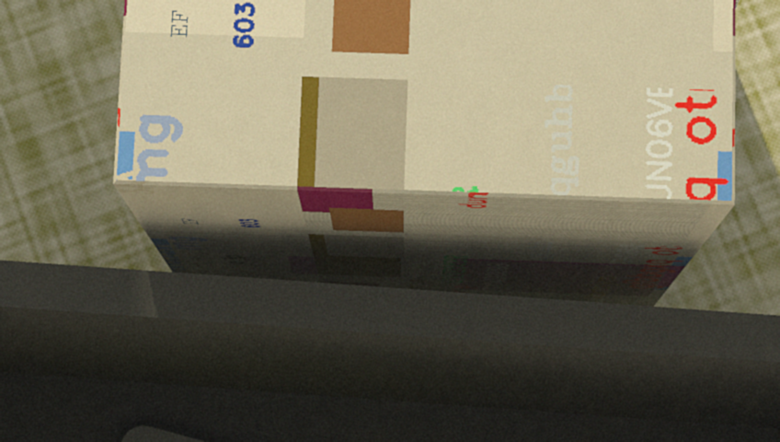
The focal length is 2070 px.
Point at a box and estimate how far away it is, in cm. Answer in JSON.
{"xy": [430, 141], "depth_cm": 50.4}
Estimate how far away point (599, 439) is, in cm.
70.0
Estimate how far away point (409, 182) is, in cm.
50.2
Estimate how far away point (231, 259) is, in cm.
60.4
